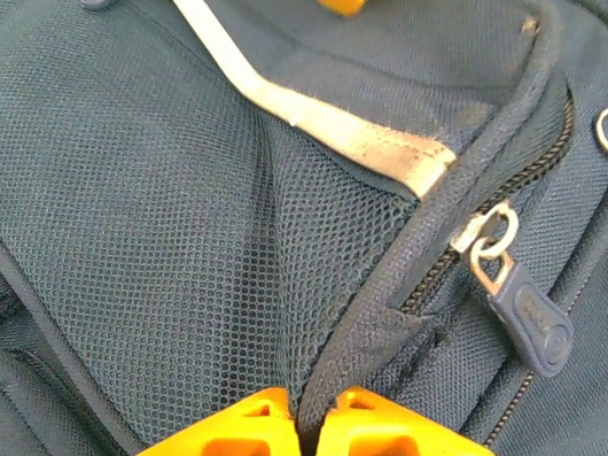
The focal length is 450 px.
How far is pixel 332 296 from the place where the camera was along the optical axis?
0.081 meters

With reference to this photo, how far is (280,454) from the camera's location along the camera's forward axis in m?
0.065

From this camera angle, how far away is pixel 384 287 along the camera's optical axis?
0.078 m

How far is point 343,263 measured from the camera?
0.275ft

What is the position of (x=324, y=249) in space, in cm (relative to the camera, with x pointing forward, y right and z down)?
(8.8, 0.4, 0.4)

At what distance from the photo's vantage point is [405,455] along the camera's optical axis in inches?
2.74

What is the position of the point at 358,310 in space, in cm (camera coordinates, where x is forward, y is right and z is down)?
(7.6, 0.9, 1.4)

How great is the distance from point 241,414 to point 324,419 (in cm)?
1.5

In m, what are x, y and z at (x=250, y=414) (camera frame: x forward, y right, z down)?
(0.078, -0.009, 0.033)

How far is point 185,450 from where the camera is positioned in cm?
6.6

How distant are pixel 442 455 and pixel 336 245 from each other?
4.0cm

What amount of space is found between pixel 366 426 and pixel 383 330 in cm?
1.7

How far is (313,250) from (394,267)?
0.059ft

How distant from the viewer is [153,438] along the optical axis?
0.322ft

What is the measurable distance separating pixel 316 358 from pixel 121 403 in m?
0.054

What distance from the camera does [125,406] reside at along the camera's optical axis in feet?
0.333

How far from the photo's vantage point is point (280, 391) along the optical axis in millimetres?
85
